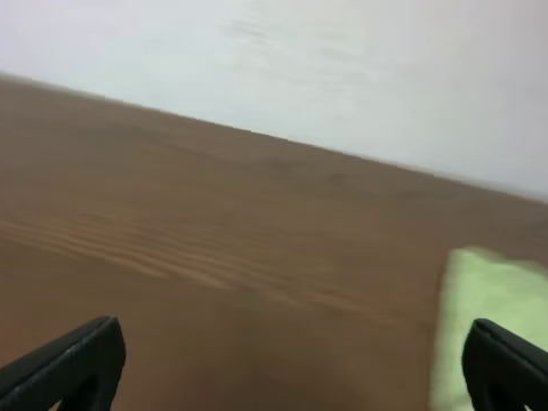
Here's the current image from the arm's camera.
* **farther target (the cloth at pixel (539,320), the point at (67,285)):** the cloth at pixel (539,320)
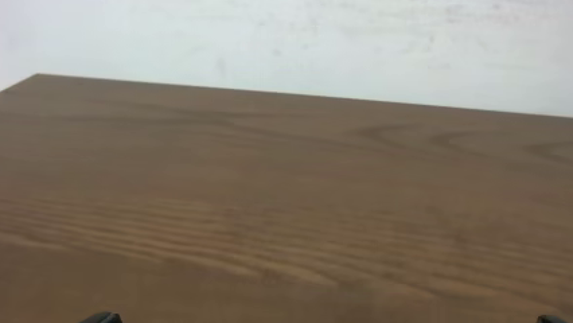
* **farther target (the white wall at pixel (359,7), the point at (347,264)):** the white wall at pixel (359,7)
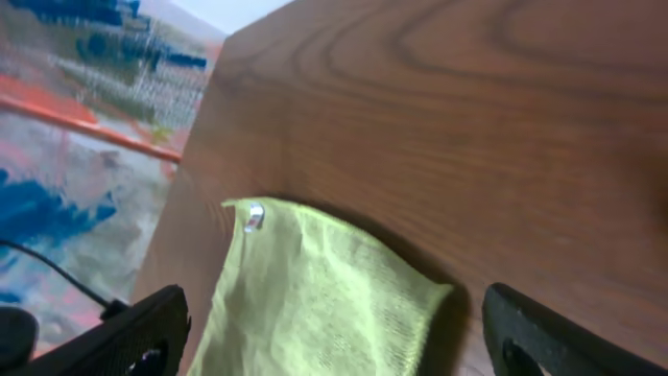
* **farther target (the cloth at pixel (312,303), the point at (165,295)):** the cloth at pixel (312,303)
